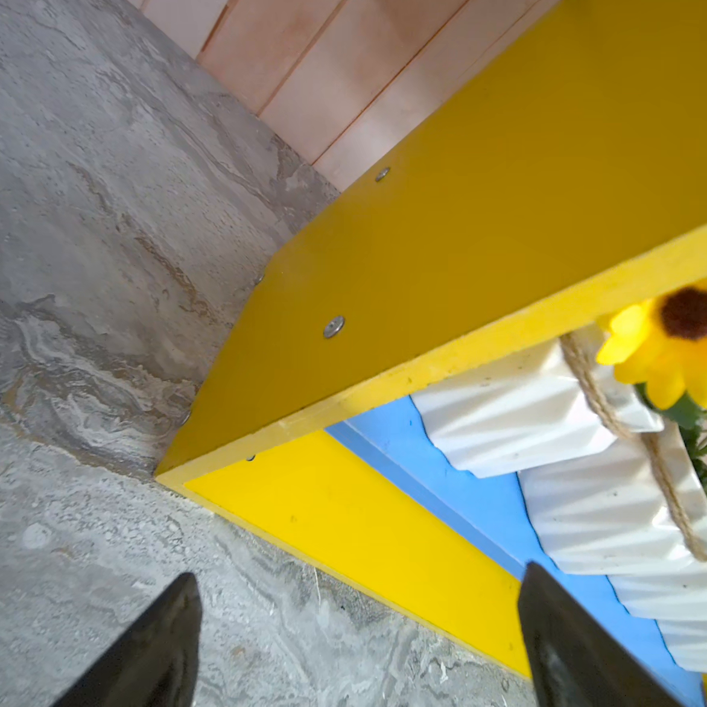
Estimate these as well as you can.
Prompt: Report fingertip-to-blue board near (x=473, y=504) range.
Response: 5.7 inches

